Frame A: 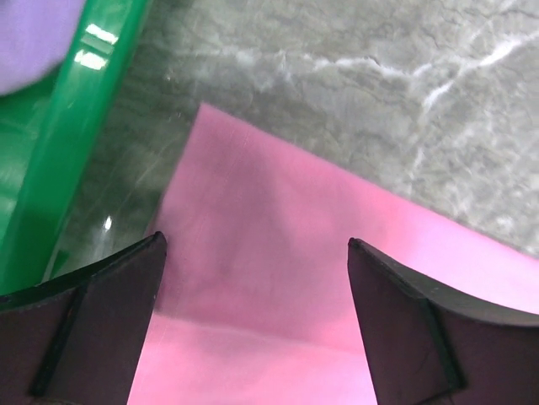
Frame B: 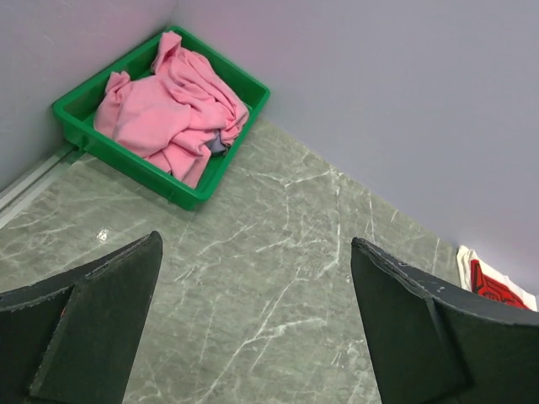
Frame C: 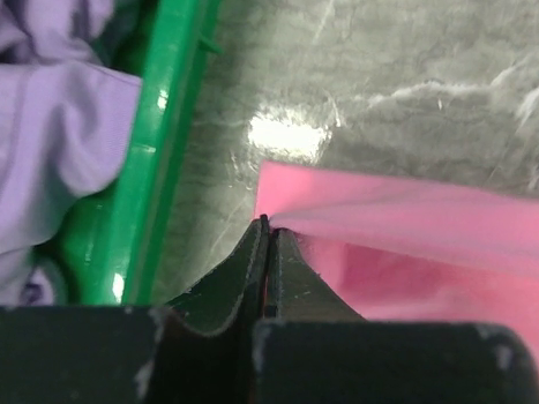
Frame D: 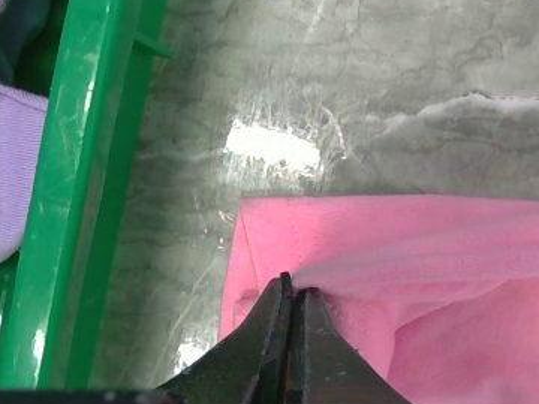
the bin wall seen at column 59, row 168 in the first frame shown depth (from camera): 9cm
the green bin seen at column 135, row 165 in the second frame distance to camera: 47cm
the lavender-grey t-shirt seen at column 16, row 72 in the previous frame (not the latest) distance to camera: 16cm
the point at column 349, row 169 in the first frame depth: 17cm
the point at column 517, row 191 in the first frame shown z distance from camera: 20cm
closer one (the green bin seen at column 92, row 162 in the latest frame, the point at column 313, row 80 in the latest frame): the green bin seen at column 92, row 162 in the latest frame
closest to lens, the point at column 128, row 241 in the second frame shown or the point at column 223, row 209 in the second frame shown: the point at column 128, row 241 in the second frame shown
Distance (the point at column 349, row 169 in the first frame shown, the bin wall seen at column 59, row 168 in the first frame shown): 13cm
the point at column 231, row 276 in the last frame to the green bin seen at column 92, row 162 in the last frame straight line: 7cm
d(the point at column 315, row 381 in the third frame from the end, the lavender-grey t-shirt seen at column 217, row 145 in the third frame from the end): 42cm
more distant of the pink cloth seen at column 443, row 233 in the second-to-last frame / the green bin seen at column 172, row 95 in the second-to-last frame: the pink cloth
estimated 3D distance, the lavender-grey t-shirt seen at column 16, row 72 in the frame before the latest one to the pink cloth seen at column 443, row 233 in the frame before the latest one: 17cm
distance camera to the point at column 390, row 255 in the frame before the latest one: 19cm
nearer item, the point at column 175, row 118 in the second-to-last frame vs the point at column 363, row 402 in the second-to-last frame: the point at column 363, row 402 in the second-to-last frame
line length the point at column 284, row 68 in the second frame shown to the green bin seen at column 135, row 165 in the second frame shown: 39cm
